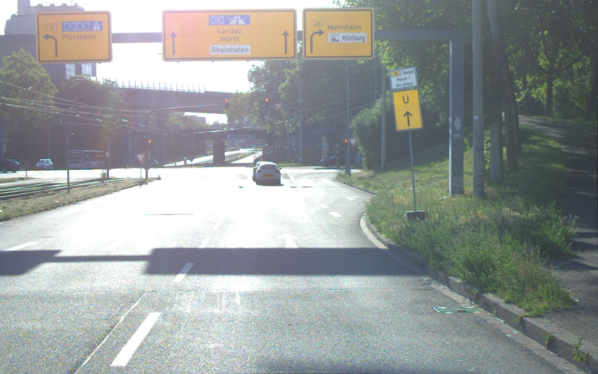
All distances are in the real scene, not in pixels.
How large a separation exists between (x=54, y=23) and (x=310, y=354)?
2899 centimetres

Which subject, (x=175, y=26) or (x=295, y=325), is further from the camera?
(x=175, y=26)

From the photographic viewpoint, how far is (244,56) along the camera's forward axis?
35.8 m

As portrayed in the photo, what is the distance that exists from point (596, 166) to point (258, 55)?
1828 cm

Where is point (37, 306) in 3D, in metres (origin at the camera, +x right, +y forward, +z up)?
(-2.82, 11.60, -1.33)

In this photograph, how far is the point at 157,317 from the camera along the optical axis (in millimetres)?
10777

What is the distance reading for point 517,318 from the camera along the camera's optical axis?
10337mm

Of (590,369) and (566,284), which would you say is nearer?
(590,369)

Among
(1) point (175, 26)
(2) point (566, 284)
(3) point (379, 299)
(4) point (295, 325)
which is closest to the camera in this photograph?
(4) point (295, 325)

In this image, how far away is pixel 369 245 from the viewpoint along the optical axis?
2054cm

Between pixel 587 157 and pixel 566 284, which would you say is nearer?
pixel 566 284

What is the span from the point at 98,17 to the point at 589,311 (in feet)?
91.9

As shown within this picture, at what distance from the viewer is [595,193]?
33.1 m

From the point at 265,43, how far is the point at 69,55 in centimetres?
654

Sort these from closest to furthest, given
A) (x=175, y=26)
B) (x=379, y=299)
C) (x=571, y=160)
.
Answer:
(x=379, y=299) → (x=175, y=26) → (x=571, y=160)

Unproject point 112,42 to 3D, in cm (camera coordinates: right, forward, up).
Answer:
(-616, 3567, 467)

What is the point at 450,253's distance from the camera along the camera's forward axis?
14794 millimetres

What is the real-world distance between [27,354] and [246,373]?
6.35 feet

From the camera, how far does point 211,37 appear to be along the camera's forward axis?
35717 millimetres

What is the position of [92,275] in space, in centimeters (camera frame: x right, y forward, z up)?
(-288, 1507, -130)

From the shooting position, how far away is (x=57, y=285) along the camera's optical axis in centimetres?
1387

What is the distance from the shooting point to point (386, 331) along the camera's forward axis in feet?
32.8

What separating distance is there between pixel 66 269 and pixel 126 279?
75.9 inches
